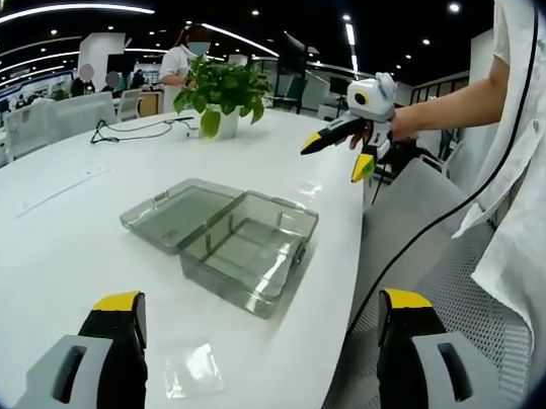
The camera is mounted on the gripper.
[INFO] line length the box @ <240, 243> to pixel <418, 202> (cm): 26.6
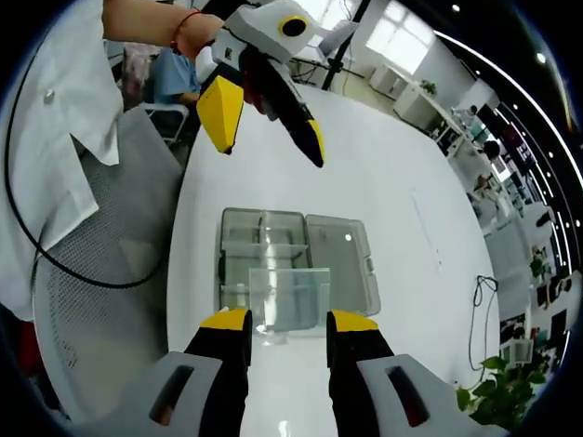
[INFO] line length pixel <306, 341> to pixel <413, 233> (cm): 35.3
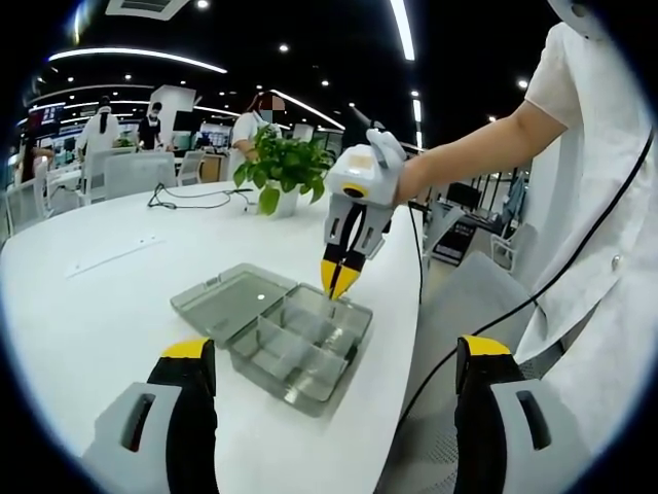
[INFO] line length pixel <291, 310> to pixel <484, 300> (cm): 27.6
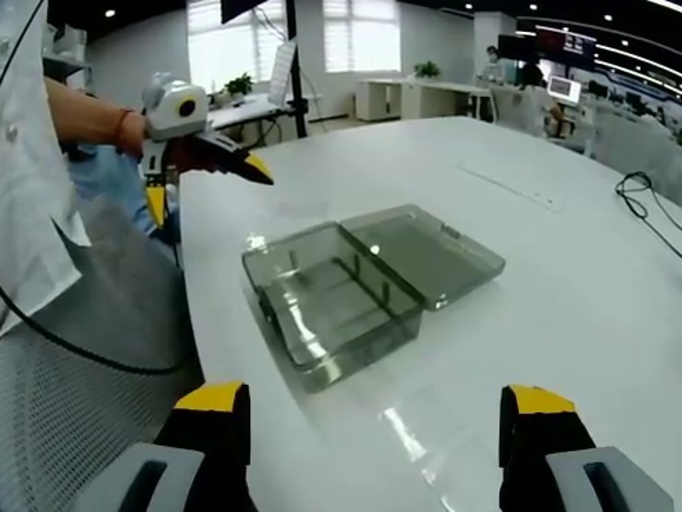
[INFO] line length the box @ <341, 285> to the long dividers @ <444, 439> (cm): 18.8
